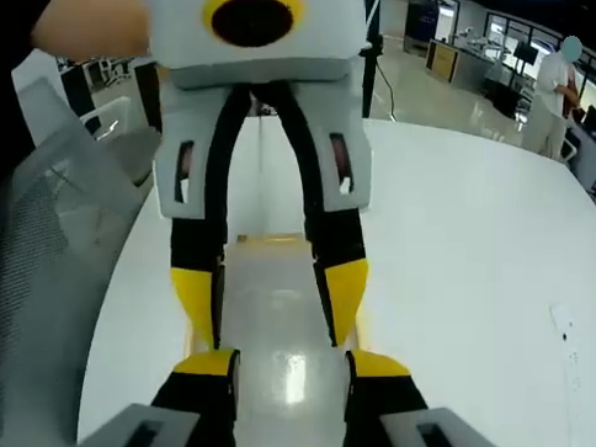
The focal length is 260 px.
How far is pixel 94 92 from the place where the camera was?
11.774ft

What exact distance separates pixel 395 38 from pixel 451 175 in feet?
21.508

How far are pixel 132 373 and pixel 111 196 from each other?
0.769ft

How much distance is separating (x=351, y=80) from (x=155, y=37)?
0.273 feet

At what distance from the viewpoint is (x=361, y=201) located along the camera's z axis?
112mm

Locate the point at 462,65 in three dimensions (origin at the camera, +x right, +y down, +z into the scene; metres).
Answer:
(2.876, -2.726, 3.205)

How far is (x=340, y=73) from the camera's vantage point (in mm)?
96

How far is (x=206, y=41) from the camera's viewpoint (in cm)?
6.4

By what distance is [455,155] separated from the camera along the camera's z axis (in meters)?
0.443

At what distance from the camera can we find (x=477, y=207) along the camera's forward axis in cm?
34.4

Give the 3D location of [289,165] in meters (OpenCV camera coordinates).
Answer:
(-0.012, -0.087, 0.385)

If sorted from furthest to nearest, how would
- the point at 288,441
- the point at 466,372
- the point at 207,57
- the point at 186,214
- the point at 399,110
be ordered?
the point at 399,110 > the point at 466,372 > the point at 288,441 > the point at 186,214 > the point at 207,57

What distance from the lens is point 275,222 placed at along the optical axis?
30.9 centimetres

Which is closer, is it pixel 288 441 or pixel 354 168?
pixel 354 168

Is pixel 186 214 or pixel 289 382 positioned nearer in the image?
pixel 186 214

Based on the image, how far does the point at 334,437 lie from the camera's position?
6.15 inches

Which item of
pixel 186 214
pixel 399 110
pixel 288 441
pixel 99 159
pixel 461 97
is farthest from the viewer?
pixel 461 97

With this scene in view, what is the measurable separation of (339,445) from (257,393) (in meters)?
0.083

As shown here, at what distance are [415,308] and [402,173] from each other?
0.751 ft

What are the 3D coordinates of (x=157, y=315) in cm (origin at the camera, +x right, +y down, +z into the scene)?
(-14.2, 9.4, 22.3)

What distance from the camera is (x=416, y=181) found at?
1.227 ft

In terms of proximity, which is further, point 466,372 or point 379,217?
point 379,217

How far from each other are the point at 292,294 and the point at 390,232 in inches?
5.70
